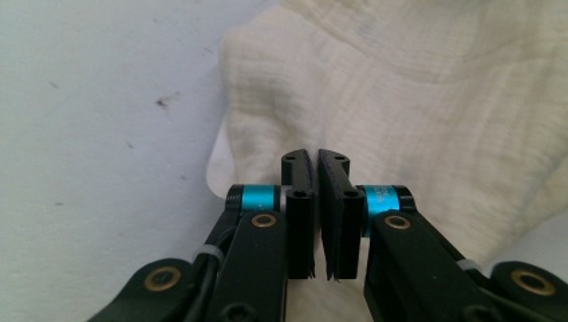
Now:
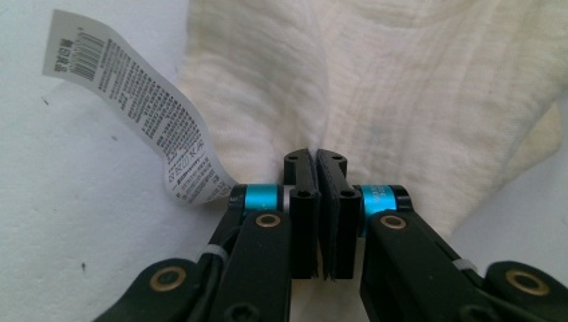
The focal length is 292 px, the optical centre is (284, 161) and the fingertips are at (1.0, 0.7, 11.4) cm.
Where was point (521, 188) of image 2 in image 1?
[544, 236]
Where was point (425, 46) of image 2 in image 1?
[448, 103]
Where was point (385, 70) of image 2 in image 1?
[412, 121]
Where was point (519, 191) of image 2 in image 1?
[542, 239]
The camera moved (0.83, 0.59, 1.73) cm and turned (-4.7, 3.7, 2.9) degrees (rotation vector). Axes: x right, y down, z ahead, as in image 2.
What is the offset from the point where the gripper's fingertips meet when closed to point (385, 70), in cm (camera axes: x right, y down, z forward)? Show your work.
Match in image 1: (412, 121)
Lens distortion: small
Corrected for the turn = (412, 121) rotated by (4.7, -3.7, -2.9) degrees = (389, 92)
Disparity in y = 92 - 70 = 22 px
Pixels from centre = 92 - 161 = -69 px
Depth = (focal length * move down - pixels from centre * move ahead) / disparity = (292 * 0.59 - (-69) * 1.73) / 22 = (172.28 - (-119.37)) / 22 = 291.65 / 22 = 13.3 cm
Right of the camera = (x - centre x) * depth / focal length = (385 - 284) * 13.3 / 292 = 4.6 cm
Down from the camera = (y - centre y) * depth / focal length = (70 - 161) * 13.3 / 292 = -4.1 cm
From the fingertips = (right, down, depth) - fingertips = (4.6, -4.1, 13.3) - (1.0, 0.7, 11.4) = (3.6, -4.8, 1.9) cm
Between the fingers? no
